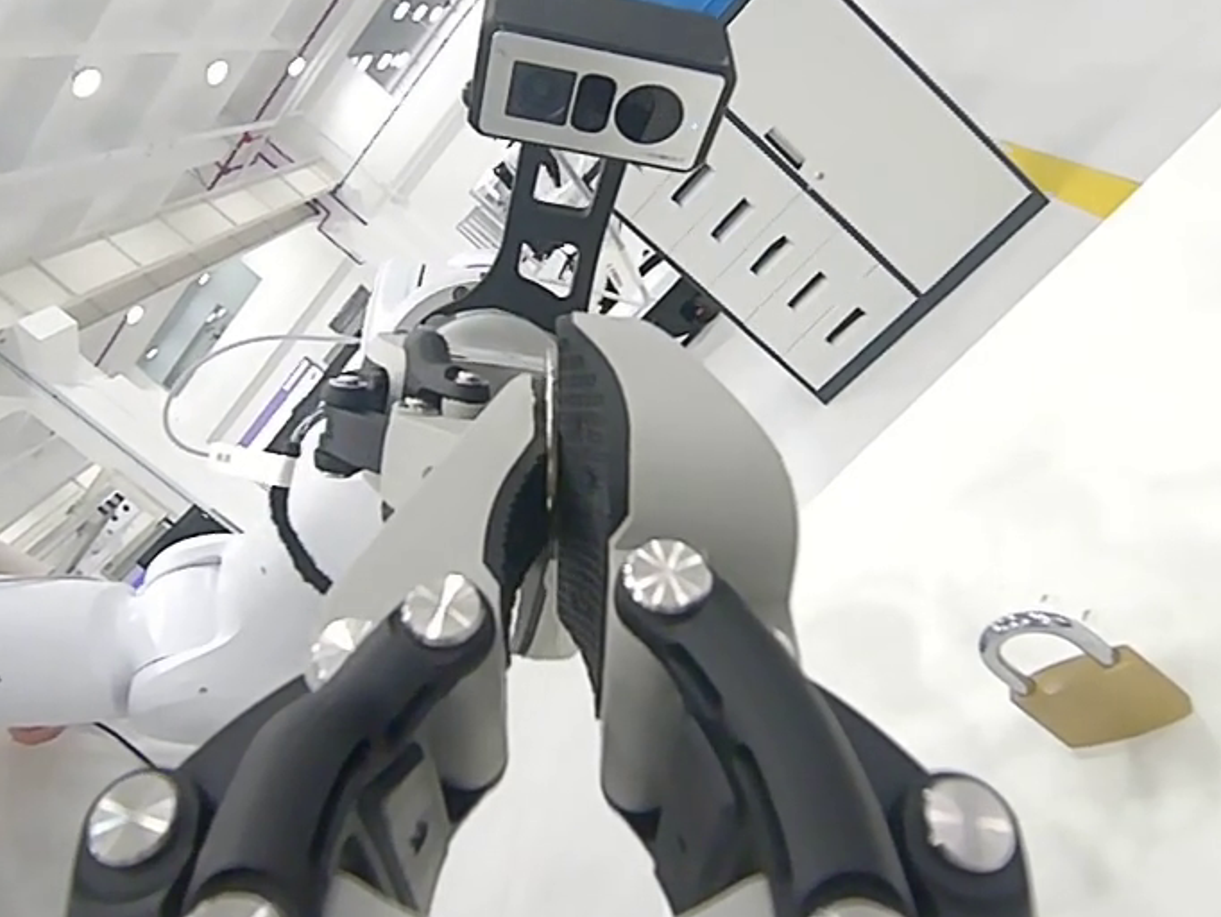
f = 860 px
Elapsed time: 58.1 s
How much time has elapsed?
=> 58.1 s
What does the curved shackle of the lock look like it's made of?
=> Shiny metal
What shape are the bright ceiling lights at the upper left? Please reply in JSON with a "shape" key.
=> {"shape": "round"}
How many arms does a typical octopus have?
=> A typical octopus has eight arms.
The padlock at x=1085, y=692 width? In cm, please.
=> 5.5 centimetres
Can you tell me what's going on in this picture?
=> A robot gripper with its jaws nearly closed is in front of a white robotic arm, with a brass-coloured padlock on a white surface to the right and white cabinets in the background.
